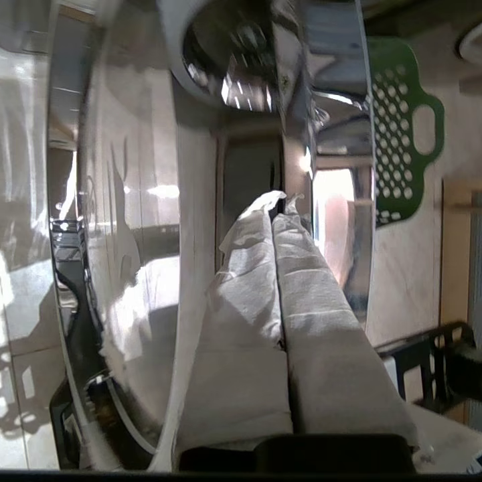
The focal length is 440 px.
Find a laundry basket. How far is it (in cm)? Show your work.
Position in the image: (401, 96)
Edge pixels: (404, 41), (412, 215)
Span in the image = √((412 - 404)² + (215 - 41)²) = 174 px
Real span ≈ 38.5 cm
Distance from the camera = focal length · real span / span in the image = 440 · 38.5 / 174 = 97.4 cm
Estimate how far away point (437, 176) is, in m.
1.50
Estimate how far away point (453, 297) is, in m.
1.60
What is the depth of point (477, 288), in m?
1.50
